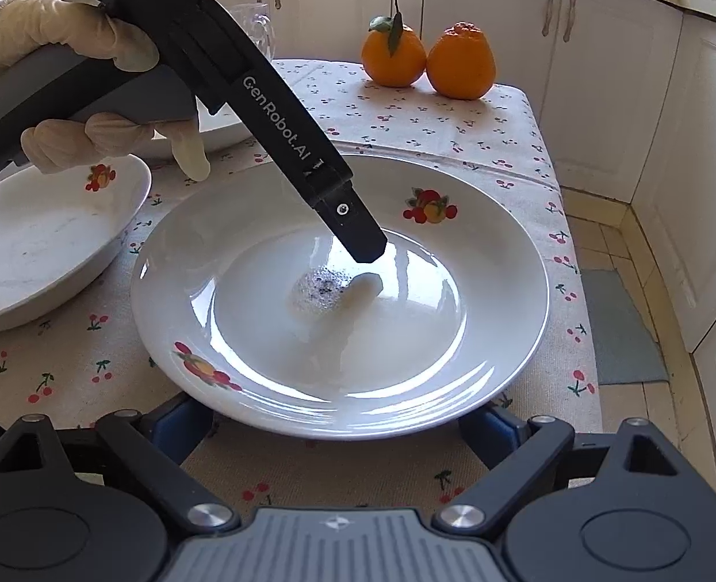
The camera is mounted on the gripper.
which of the spot at pixel <236, 177> and the white deep plate located at <409, 335> does the camera see from farther away
(A) the white deep plate located at <409, 335>
(B) the spot at pixel <236, 177>
(B) the spot at pixel <236, 177>

How far is the white deep plate located at <409, 335> away from the spot at pixel <661, 136>?
(A) 28.3 centimeters
(B) 59.8 centimeters
(C) 126.3 centimeters
(C) 126.3 centimeters

Using depth, how far is the spot at pixel <598, 525> from the spot at pixel <470, 480>?
(A) 9.4 centimeters
(B) 22.1 centimeters
(C) 14.4 centimeters
(A) 9.4 centimeters

Quick check: how far is the spot at pixel <500, 146> from the spot at pixel <236, 177>?
(A) 62.8 centimeters
(B) 25.9 centimeters
(C) 40.3 centimeters
(B) 25.9 centimeters

Which is closer to the camera if you compare the spot at pixel <470, 480> and the spot at pixel <661, 136>?
(A) the spot at pixel <661, 136>
(B) the spot at pixel <470, 480>
(B) the spot at pixel <470, 480>

From where the camera is, is the spot at pixel <598, 525> the more distant one compared to the spot at pixel <500, 146>?
(A) Yes
(B) No
(B) No

